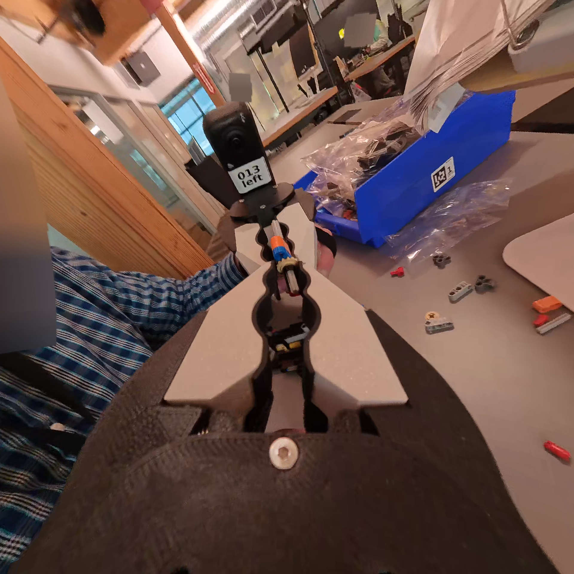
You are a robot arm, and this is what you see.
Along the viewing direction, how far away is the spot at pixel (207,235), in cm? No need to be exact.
about 445 cm
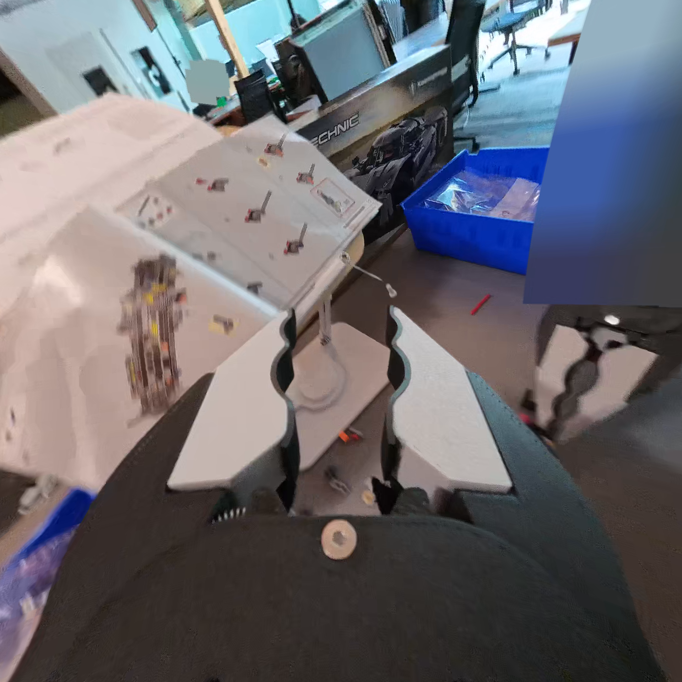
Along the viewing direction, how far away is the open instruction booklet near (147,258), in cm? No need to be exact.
about 25 cm
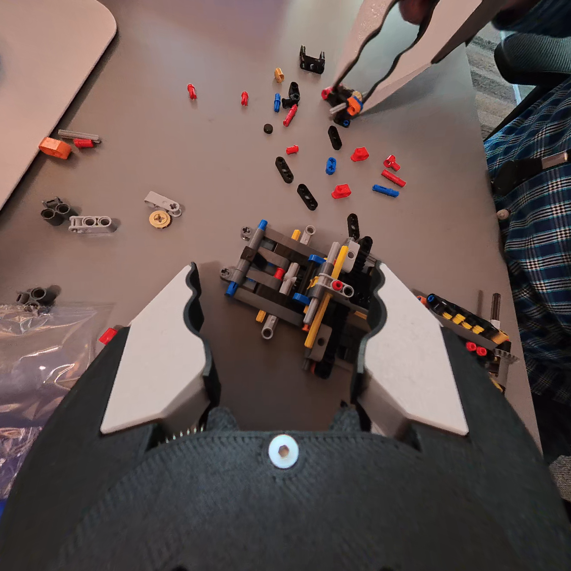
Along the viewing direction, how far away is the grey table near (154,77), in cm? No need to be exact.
about 19 cm
